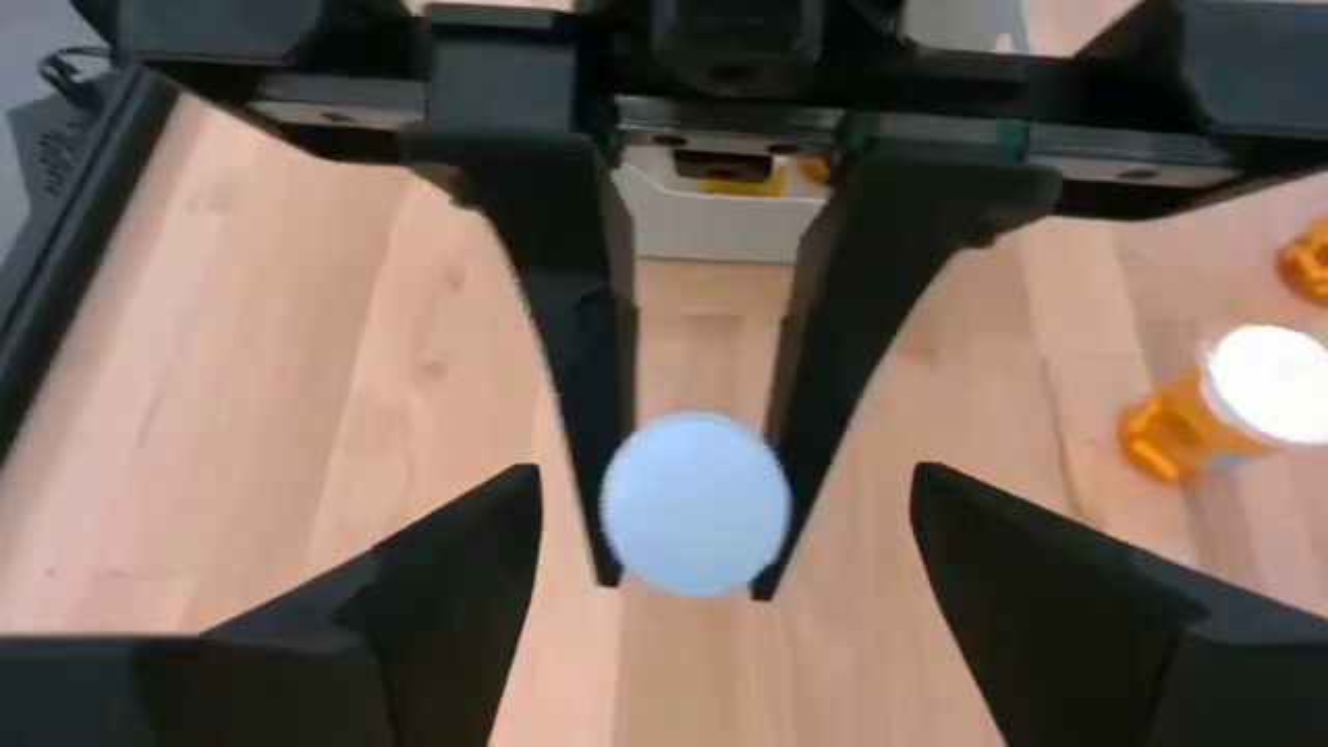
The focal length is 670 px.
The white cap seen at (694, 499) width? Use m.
0.027 m
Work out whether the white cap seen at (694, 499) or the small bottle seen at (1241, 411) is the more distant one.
The small bottle
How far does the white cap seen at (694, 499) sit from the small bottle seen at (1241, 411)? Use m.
0.235 m
